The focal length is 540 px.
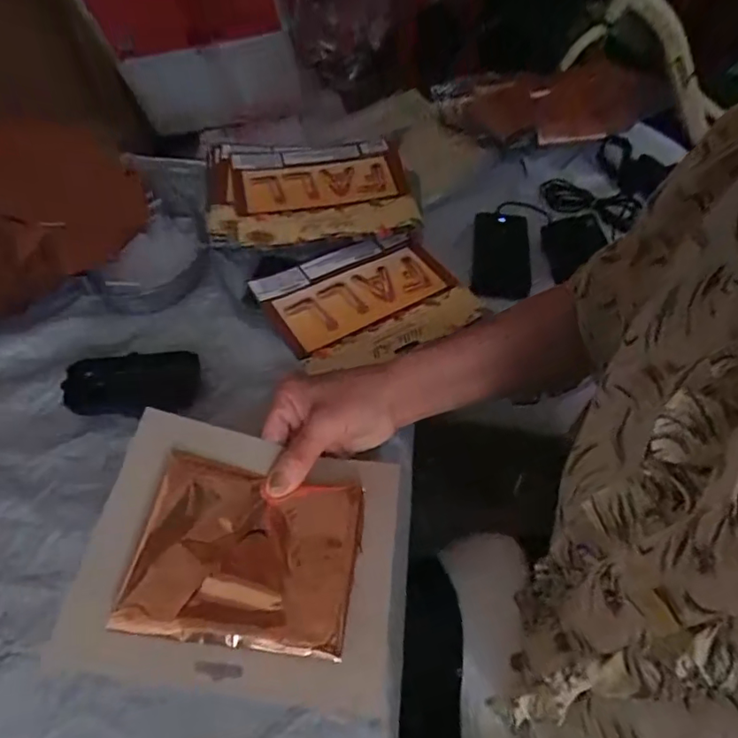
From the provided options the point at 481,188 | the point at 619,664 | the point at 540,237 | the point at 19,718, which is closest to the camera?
the point at 619,664

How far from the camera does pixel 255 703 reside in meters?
0.35

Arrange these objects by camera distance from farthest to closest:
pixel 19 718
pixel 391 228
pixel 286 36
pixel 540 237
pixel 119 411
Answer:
pixel 286 36
pixel 540 237
pixel 391 228
pixel 119 411
pixel 19 718

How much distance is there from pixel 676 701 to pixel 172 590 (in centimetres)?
26.6

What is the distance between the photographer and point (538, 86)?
920mm

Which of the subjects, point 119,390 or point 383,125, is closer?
point 119,390

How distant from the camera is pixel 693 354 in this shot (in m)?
0.28

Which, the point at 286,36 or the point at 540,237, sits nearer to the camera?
the point at 540,237

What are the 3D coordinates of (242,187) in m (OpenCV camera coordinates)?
(-0.144, -0.208, 0.616)

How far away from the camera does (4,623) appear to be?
370 millimetres

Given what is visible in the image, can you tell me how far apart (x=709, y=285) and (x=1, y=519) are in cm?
50.6

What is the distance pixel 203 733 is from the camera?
0.34 metres

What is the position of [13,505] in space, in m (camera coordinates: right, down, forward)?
(-0.278, 0.107, 0.422)

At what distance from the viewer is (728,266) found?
0.28 meters

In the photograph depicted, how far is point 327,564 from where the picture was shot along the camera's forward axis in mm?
349

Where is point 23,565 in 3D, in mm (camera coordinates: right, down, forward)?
(-252, 143, 394)

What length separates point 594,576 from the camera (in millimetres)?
300

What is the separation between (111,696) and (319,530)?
168mm

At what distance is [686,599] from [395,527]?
0.20m

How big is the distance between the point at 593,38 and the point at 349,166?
3.590 ft

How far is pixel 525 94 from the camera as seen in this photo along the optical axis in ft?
3.00

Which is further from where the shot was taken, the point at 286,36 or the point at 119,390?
the point at 286,36

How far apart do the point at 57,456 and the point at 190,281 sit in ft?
0.68
